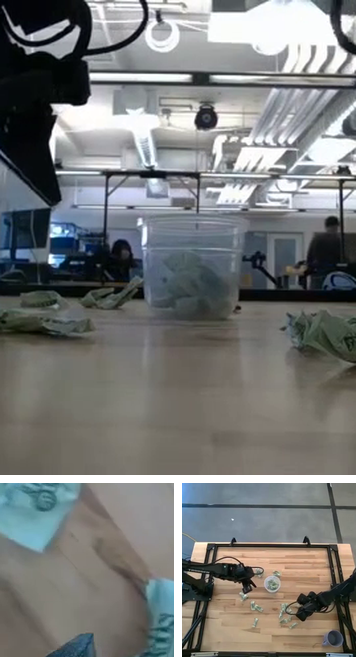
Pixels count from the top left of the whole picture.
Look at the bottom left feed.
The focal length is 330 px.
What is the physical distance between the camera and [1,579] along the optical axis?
142mm

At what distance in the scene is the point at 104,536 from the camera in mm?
130

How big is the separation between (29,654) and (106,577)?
0.145ft

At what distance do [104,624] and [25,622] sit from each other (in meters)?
0.032

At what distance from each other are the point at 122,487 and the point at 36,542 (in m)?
0.039

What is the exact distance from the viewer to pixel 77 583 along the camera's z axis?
133 millimetres

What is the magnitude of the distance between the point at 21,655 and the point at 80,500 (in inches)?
2.61

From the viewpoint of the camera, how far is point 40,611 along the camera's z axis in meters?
0.137

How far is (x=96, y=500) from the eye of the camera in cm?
13.2

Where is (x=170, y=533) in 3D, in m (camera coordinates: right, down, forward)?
(0.032, -0.014, 0.123)

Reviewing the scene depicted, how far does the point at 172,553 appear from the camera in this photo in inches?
4.81

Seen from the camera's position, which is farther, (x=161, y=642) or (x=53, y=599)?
(x=53, y=599)

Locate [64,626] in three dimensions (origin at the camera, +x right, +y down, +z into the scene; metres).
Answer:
(-0.008, 0.022, 0.134)

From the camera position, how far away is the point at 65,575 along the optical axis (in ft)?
0.440

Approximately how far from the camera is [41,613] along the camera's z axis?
13.7 centimetres

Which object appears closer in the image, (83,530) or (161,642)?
(161,642)

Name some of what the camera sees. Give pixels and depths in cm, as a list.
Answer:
- green-and-white packet (153, 655): 11.3 cm
